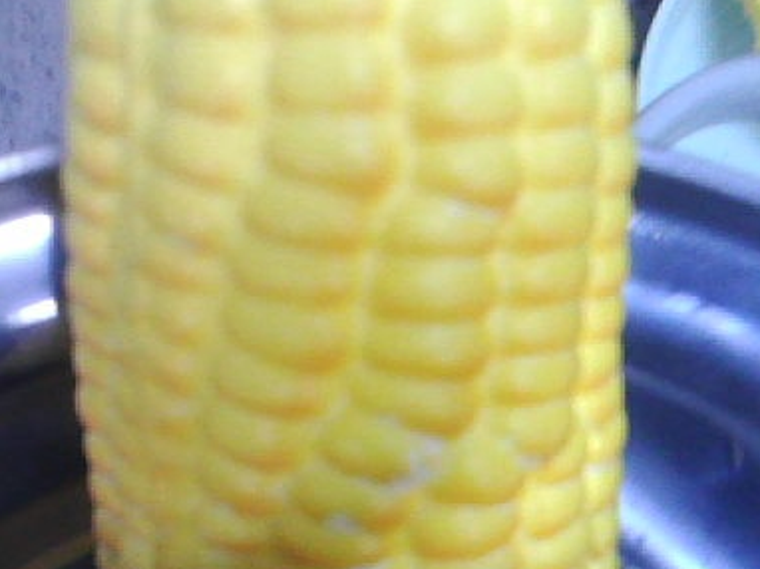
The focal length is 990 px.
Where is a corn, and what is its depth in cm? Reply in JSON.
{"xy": [349, 176], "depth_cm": 6.8}
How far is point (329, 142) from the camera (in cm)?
6.7
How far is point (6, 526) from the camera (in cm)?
14.5
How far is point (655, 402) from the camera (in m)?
0.141
